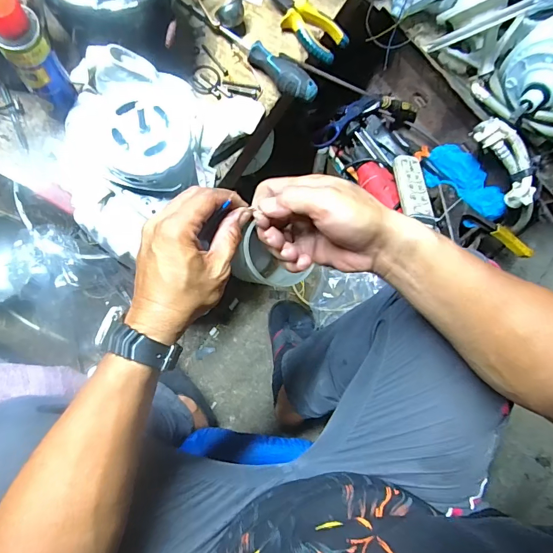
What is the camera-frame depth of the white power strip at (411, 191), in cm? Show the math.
Edges: (406, 155), (425, 224)
Real span parallel to the image plane ≈ 12.8 cm
Span in pixels = √((425 − 406)² + (224 − 155)²) = 72 px
Focal length ≈ 380 px
Distance = focal length × real span ÷ span in pixels = 380 × 12.8 ÷ 72 = 67.6 cm
